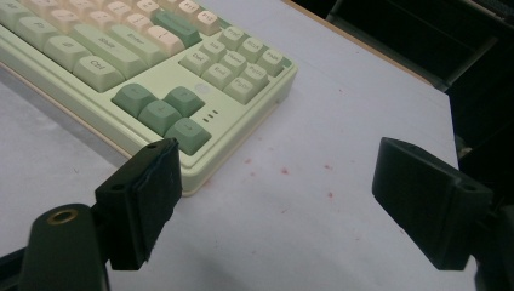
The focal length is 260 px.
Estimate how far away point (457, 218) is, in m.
0.067
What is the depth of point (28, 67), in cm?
14.9
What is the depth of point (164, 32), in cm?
19.2
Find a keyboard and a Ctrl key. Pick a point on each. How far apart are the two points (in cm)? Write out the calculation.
Keyboard: pixel (152, 69), depth ≈ 17.3 cm
Ctrl key: pixel (93, 69), depth ≈ 14.9 cm
Difference across the image ≈ 2.5 cm
Depth difference = 17.3 − 14.9 = 2.4 cm
Straight-line distance = √(difference across the image² + depth difference²) = √(2.5² + 2.4²) = 3.5 cm
